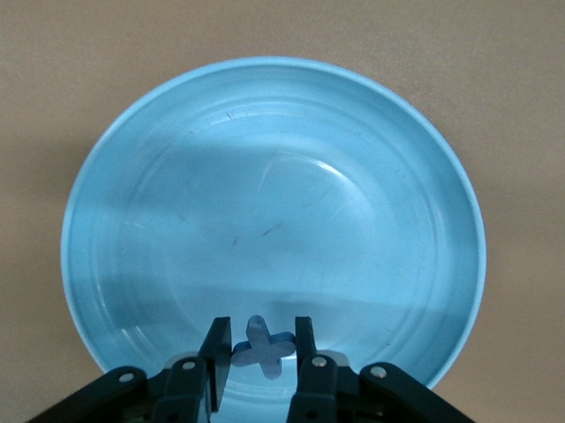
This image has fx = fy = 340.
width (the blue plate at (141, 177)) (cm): 18.7
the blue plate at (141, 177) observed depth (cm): 16.5
